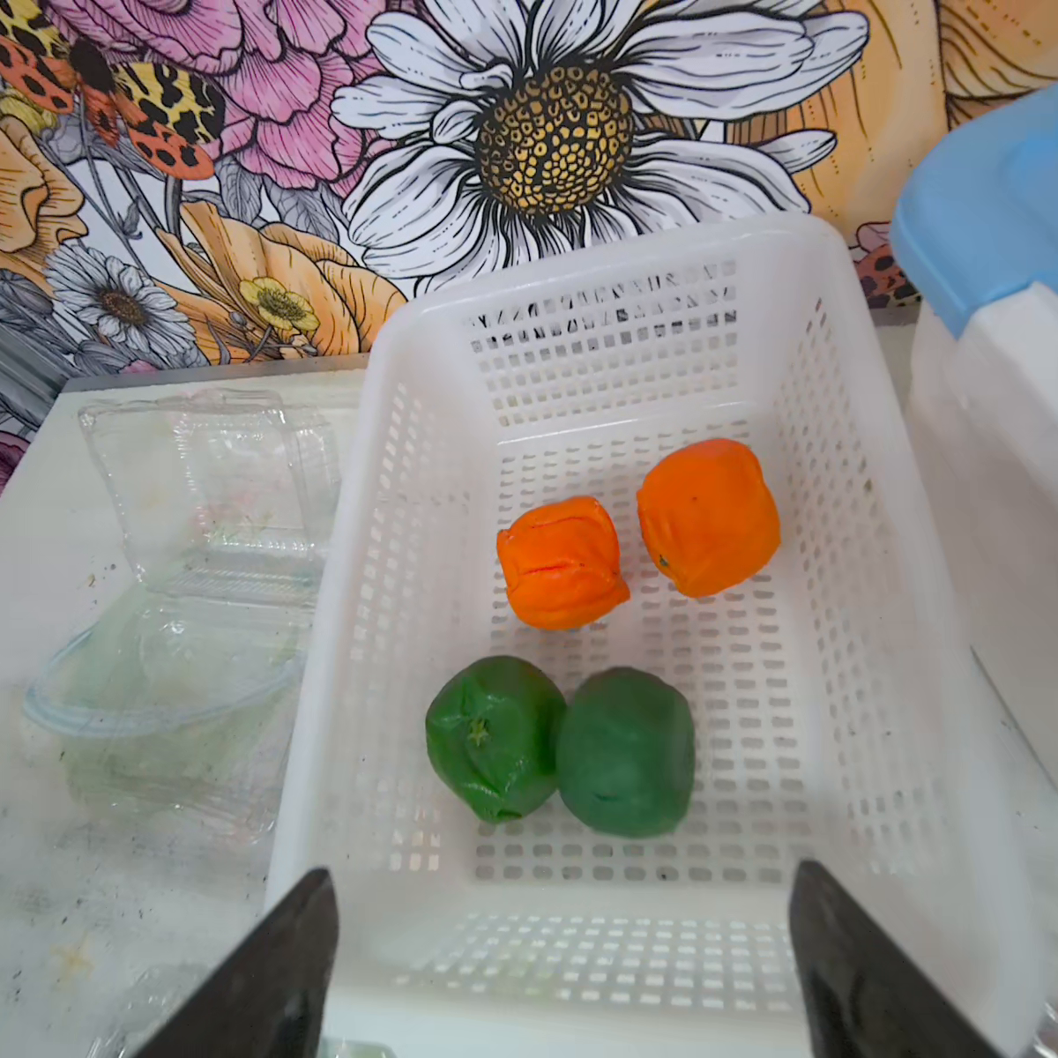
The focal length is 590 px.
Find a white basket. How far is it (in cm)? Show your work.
Location: (536, 935)
Edges: (313, 640), (961, 633)
Size in the image = √((961 - 313)² + (640 - 633)²) = 648 px
Real size ≈ 26.8 cm
Depth = focal length · real size / size in the image = 590 · 26.8 / 648 = 24.4 cm
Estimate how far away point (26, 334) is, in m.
0.605
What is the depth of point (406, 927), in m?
0.271
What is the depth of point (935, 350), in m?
0.217
